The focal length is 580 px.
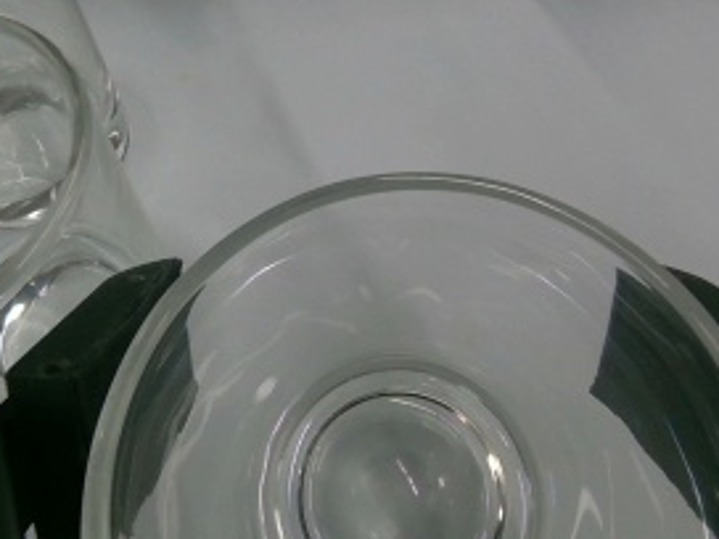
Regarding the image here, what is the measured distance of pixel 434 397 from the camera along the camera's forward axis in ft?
0.435

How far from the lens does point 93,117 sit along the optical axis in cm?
19.3

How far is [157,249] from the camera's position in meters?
0.180

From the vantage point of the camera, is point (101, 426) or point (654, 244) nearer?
point (101, 426)

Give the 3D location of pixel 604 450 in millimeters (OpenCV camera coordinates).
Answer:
(52, 39, 124)

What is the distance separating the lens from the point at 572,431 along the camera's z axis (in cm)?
12.7

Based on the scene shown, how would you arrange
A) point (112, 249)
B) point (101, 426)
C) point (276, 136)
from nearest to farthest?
point (101, 426), point (112, 249), point (276, 136)

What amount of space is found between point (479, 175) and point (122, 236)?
118mm

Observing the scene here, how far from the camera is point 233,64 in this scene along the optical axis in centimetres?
21.4

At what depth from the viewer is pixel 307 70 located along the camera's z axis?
8.34 inches

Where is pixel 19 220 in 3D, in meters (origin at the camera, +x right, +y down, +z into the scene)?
(-0.108, -0.016, 0.180)

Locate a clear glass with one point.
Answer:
(445, 402)

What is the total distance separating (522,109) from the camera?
203 millimetres

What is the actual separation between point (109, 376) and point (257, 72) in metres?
0.164

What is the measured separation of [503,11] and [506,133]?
60 mm

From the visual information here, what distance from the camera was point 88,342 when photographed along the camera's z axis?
7.2 cm
